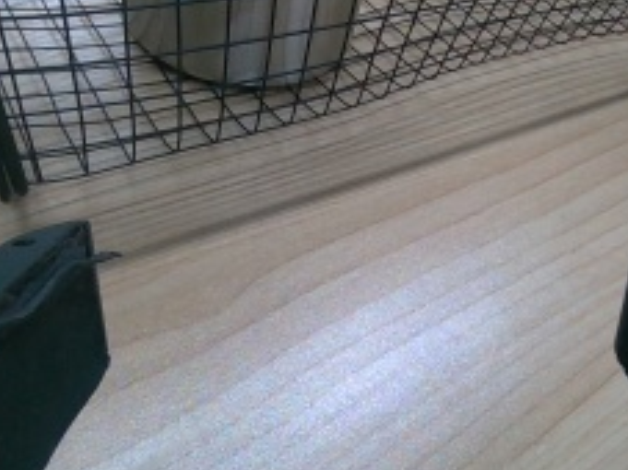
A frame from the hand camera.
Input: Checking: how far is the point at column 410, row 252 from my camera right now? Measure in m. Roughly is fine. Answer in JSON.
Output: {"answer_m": 0.18}
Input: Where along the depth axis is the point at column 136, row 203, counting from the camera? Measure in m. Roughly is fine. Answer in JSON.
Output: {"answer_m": 0.18}
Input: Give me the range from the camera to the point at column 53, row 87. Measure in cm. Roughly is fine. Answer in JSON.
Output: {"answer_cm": 20}
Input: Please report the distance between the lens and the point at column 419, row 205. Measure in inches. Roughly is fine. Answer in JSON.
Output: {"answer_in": 8}
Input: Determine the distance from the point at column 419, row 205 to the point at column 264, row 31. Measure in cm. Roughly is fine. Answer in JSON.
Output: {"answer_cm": 8}
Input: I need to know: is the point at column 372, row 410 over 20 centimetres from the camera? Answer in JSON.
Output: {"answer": false}
